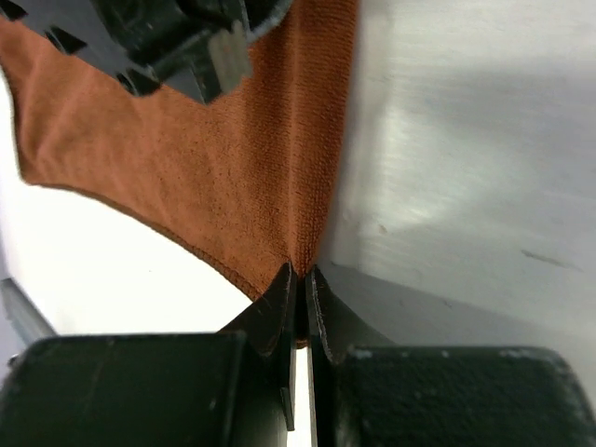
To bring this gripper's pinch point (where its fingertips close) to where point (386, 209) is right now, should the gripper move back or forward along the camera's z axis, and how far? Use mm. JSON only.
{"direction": "back", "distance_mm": 24}

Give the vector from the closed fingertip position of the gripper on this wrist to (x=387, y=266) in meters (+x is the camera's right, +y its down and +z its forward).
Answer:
(0.031, -0.005, -0.020)

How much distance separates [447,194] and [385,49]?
4.9 centimetres

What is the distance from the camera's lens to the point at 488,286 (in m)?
0.109

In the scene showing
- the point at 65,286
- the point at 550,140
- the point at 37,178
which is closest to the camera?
the point at 550,140

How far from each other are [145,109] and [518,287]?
0.613 feet

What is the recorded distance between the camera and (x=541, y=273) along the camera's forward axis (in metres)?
0.099

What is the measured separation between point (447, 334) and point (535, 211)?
48 millimetres

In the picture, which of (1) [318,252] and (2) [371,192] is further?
(1) [318,252]

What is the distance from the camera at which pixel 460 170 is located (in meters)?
0.107

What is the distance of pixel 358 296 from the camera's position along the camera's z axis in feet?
0.462

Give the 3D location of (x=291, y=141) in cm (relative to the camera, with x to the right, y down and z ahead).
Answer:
(-0.5, -3.2, 13.4)

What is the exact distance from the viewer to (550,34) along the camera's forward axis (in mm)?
87

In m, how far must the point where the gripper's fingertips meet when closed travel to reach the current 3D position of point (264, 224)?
0.026

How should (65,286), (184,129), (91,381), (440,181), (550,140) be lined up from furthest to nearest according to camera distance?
(65,286) > (184,129) > (440,181) > (550,140) > (91,381)

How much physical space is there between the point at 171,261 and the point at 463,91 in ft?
0.624

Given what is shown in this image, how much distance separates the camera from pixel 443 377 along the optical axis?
0.032m

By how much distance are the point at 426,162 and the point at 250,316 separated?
2.75 inches

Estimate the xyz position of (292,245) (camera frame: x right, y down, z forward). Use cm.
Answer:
(-0.5, 0.6, 14.0)

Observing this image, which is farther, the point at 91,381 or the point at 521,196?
the point at 521,196

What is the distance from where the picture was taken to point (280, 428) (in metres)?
0.071

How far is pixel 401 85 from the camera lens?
11.3cm

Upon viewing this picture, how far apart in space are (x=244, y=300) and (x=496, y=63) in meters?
0.148

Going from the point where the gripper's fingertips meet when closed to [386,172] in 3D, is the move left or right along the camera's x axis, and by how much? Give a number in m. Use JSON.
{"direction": "right", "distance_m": 0.029}

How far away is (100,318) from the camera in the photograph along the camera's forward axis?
0.343m

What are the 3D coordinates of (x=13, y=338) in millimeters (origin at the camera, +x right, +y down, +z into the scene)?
(-531, 199, 659)

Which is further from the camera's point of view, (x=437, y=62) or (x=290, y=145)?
(x=290, y=145)
